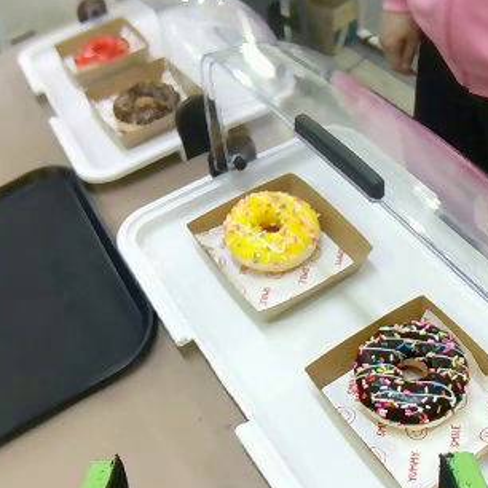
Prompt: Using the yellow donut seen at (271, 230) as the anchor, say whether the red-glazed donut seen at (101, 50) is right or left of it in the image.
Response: left

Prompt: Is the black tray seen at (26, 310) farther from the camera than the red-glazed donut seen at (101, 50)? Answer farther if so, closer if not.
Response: closer

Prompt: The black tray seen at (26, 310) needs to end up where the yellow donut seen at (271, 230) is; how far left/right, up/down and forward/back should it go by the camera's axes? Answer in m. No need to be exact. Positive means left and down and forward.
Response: [-0.26, -0.08, 0.01]

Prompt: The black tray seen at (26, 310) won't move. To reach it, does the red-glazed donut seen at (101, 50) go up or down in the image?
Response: down

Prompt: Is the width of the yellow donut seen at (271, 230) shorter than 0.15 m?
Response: Yes

